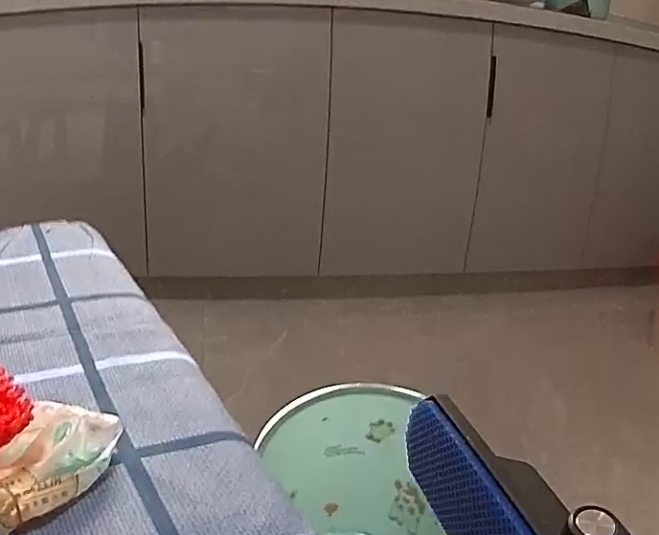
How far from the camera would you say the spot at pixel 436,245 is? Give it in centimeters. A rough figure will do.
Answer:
152 centimeters.
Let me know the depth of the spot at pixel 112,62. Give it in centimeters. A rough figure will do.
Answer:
116 centimeters.
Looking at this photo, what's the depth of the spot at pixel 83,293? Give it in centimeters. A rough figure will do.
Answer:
51 centimeters.
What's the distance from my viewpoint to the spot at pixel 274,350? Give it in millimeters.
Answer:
1319 millimeters.
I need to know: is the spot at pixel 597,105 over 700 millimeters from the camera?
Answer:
Yes.
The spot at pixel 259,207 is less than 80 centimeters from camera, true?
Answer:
No.
